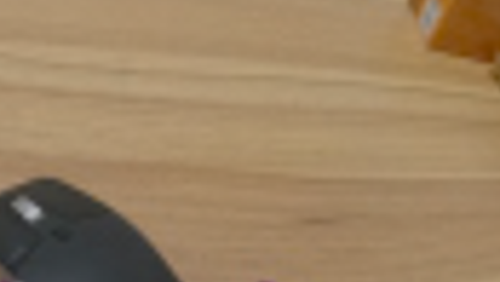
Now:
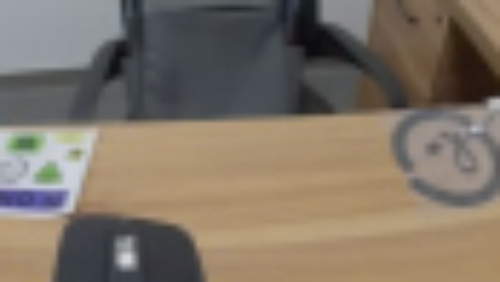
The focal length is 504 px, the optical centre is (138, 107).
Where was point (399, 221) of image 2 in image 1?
out of view
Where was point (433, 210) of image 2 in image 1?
out of view
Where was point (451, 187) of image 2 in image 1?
out of view
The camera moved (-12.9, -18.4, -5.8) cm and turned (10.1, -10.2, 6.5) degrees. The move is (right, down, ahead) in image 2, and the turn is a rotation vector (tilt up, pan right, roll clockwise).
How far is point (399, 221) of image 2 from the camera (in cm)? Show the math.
Same point in image 1: out of view, so can't triangulate
Depth by eye: about 47.4 cm
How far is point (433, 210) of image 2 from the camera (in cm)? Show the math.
Same point in image 1: out of view, so can't triangulate
Depth by eye: about 47.8 cm
